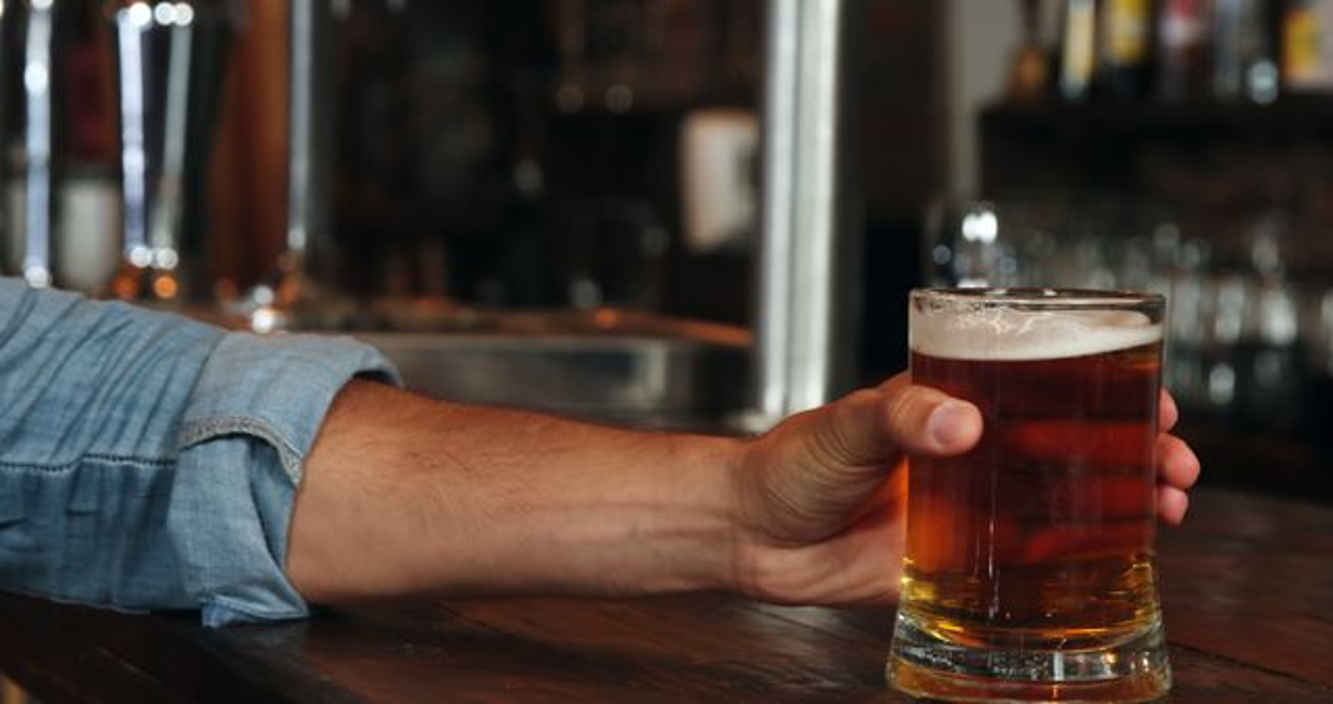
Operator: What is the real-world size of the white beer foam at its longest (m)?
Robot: The longest visible dimension of the white beer foam is 0.08 m.
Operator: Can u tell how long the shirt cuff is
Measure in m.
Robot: Tip to tip, the shirt cuff measures about 0.11 m.
